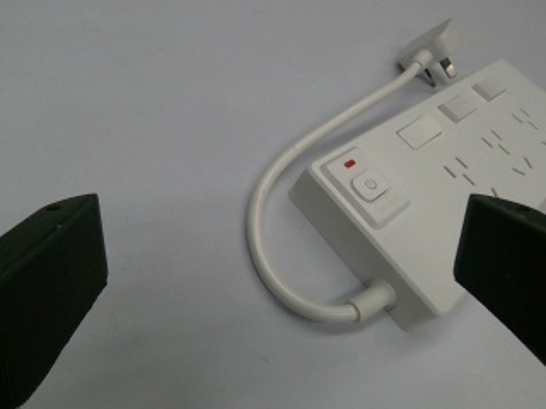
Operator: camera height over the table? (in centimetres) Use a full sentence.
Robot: The camera is 14.9 centimeters above the table.
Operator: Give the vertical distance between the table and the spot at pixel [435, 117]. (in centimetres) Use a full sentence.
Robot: The spot at pixel [435, 117] is 2.4 centimeters above the table.
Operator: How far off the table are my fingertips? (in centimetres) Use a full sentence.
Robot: The tool tip's height over the table is 5.8 centimeters.
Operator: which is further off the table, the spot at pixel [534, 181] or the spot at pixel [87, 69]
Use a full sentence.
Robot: The one that's higher is the spot at pixel [534, 181].
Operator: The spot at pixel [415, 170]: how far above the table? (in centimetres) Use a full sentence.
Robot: The spot at pixel [415, 170] is 2.4 centimeters above the table.
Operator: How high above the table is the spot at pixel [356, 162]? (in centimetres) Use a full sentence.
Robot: Relative to the table, the height of the spot at pixel [356, 162] is 2.6 centimeters.
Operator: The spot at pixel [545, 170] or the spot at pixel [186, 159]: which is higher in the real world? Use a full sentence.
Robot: Of the spot at pixel [545, 170] and the spot at pixel [186, 159], the spot at pixel [545, 170] is higher.
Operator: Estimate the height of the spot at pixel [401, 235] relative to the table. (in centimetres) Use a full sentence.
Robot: The spot at pixel [401, 235] is 2.4 centimeters above the table.
